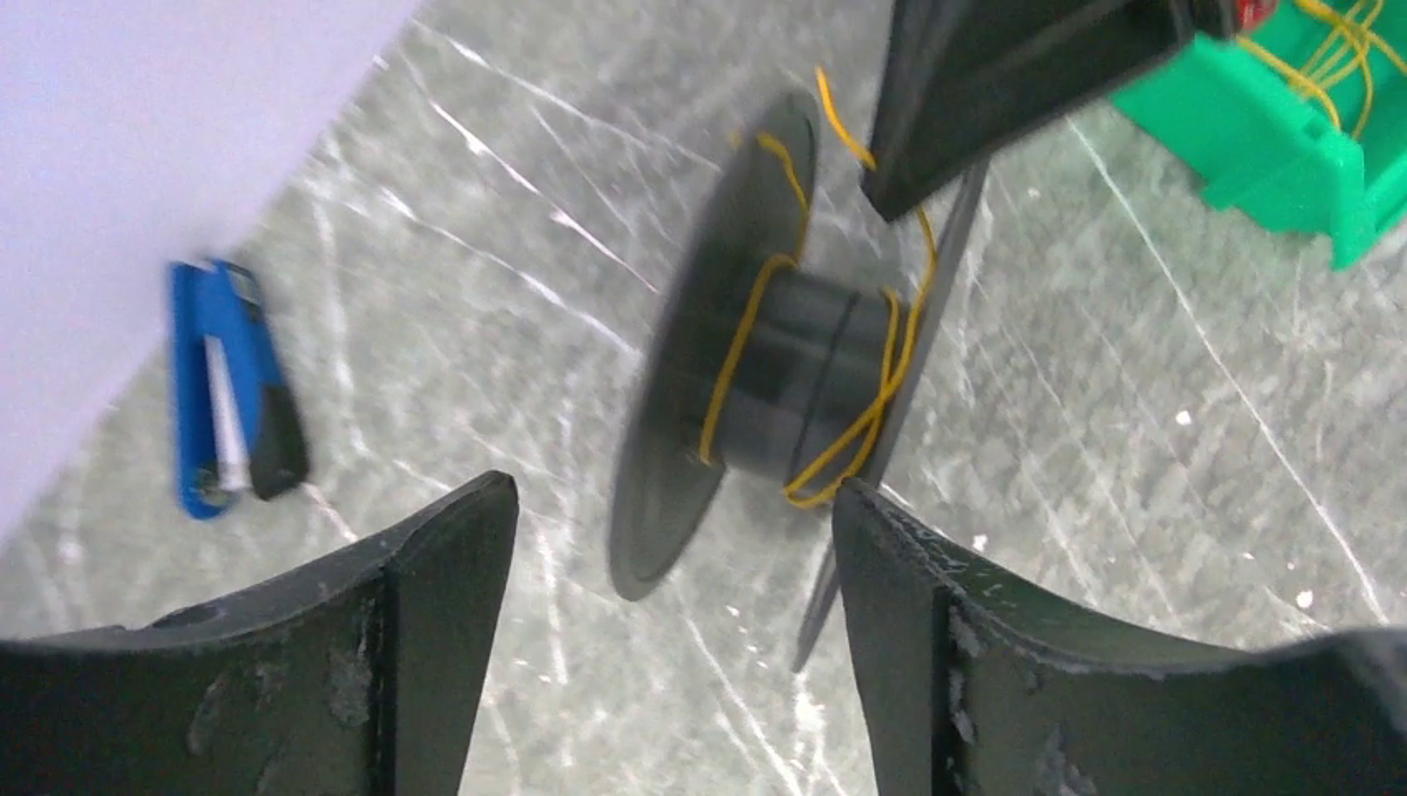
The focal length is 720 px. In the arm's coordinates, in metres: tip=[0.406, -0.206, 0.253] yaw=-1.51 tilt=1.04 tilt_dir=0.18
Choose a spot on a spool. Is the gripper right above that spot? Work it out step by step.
Spool: pixel (808, 373)
Where the gripper would land: (783, 498)
Gap right in the picture ≈ 0.022 m
Gap up in the picture ≈ 0.040 m
Picture right, in the arm's axes = (cos(yaw), sin(yaw)) = (cos(-1.51), sin(-1.51)) = (0.061, -0.998)
Picture up, in the arm's axes = (-sin(yaw), cos(yaw)) = (0.998, 0.061)
Move = gap right * picture right + gap up * picture up = 0.022 * (0.061, -0.998) + 0.040 * (0.998, 0.061) = (0.041, -0.020) m
New position = tip + move = (0.406, -0.206) + (0.041, -0.020) = (0.447, -0.226) m
Length of the move = sqrt(0.041^2 + (-0.020)^2) = 0.046 m
Lined up (within 0.02 m)? 0.046 >= 0.02, so no
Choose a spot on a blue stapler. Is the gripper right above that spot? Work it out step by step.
Blue stapler: pixel (218, 302)
Where the gripper would land: (783, 498)
Gap right in the picture ≈ -0.329 m
Gap up in the picture ≈ 0.112 m
Picture right, in the arm's axes = (cos(yaw), sin(yaw)) = (cos(-1.51), sin(-1.51)) = (0.061, -0.998)
Picture up, in the arm's axes = (-sin(yaw), cos(yaw)) = (0.998, 0.061)
Move = gap right * picture right + gap up * picture up = -0.329 * (0.061, -0.998) + 0.112 * (0.998, 0.061) = (0.092, 0.335) m
New position = tip + move = (0.406, -0.206) + (0.092, 0.335) = (0.498, 0.129) m
Length of the move = sqrt(0.092^2 + 0.335^2) = 0.347 m
Lined up (within 0.02 m)? 0.347 >= 0.02, so no
